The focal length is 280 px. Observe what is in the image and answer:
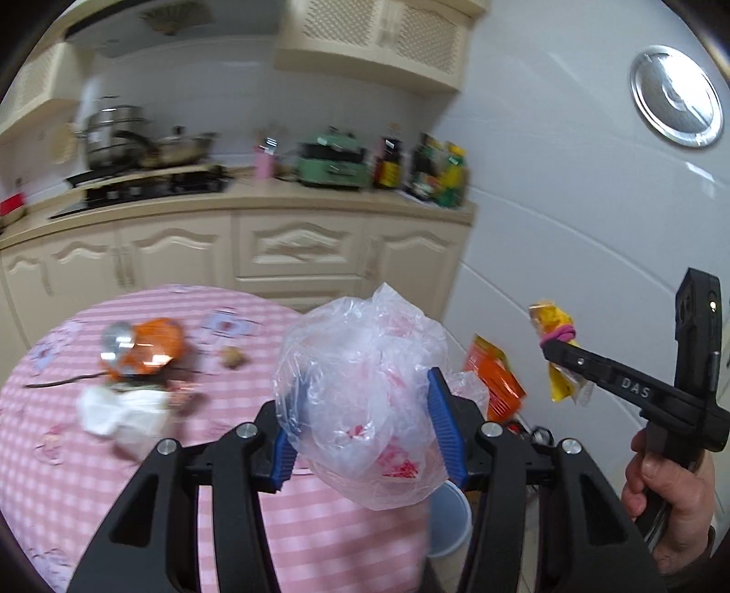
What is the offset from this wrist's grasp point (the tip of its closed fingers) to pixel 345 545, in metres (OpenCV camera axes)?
(-0.016, 0.137, 0.016)

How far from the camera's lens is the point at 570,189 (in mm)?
573

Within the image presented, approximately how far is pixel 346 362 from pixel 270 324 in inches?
11.40

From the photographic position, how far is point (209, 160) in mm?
904

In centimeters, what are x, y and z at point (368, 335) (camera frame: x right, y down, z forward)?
(0.0, 1.2, 11.3)

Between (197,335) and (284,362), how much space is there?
28.7 cm

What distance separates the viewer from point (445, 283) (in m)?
1.09

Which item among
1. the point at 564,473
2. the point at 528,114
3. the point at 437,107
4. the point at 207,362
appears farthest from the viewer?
the point at 437,107

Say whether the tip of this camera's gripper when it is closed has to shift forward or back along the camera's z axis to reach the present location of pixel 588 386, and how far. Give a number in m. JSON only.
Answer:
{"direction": "forward", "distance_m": 0.036}

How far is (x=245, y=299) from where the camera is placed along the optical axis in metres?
0.40

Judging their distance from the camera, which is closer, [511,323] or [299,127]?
[511,323]

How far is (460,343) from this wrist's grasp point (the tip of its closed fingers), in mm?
1031

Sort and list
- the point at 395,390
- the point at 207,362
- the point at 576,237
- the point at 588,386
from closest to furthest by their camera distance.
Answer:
the point at 395,390 → the point at 588,386 → the point at 207,362 → the point at 576,237

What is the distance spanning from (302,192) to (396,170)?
17.76 inches

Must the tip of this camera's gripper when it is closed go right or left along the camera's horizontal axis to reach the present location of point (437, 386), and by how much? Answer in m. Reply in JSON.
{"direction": "right", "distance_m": 0.026}

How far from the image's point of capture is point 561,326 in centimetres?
19.4

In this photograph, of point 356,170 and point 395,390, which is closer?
point 395,390

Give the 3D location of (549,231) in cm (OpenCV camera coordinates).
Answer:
(52.2, -21.5, 67.0)

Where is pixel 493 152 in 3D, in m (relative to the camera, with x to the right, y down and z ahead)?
(0.446, -0.543, 0.820)

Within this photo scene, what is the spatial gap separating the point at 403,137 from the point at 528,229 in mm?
853

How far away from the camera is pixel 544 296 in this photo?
70.9cm

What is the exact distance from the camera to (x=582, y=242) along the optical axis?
0.57 m

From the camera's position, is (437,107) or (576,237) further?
(437,107)

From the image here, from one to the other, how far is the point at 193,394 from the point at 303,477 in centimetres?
14.2

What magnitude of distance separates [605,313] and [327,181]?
35.79 inches

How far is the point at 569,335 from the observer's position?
0.617ft

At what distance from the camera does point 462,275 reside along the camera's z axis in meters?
1.05
